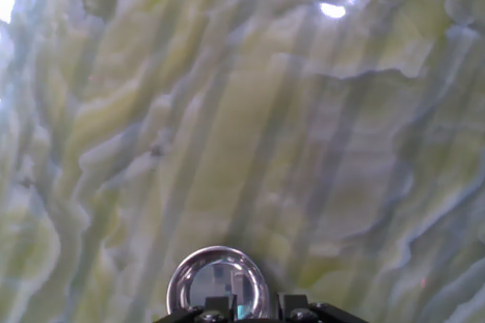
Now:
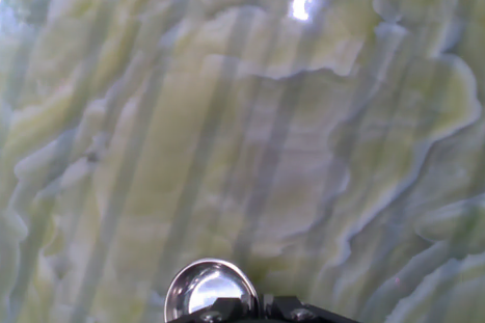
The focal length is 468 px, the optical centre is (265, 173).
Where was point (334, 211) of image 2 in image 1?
[396, 214]
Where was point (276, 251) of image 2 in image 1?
[335, 252]
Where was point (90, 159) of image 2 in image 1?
[155, 153]
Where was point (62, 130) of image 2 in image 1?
[127, 123]
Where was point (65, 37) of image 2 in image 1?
[133, 31]
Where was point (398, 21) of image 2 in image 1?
[469, 24]
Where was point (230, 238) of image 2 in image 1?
[288, 236]
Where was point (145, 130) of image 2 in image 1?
[209, 126]
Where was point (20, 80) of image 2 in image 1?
[87, 72]
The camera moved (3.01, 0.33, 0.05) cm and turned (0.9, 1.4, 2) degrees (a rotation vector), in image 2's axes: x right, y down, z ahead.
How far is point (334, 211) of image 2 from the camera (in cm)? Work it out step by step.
In image 1: (396, 214)
Lens distortion: small
Without the rotation = (396, 214) rotated by (-0.9, -1.4, -2) degrees = (385, 217)
Shift in x = 385 - 334 = 51 px
Pixels from centre = 385 - 265 = 120 px
Depth = (focal length * move right - pixels from centre * move ahead) / shift = (468 * 3.01 - 120 * 0.05) / 51 = (1408.68 - 6) / 51 = 1402.68 / 51 = 27.5 cm
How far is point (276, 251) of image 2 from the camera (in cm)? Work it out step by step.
In image 1: (335, 252)
Lens distortion: small
Without the rotation = (335, 252) rotated by (-0.9, -1.4, -2) degrees = (326, 257)
Shift in x = 326 - 276 = 50 px
Pixels from centre = 326 - 265 = 61 px
Depth = (focal length * move right - pixels from centre * move ahead) / shift = (468 * 3.01 - 61 * 0.05) / 50 = (1408.68 - 3.05) / 50 = 1405.63 / 50 = 28.1 cm
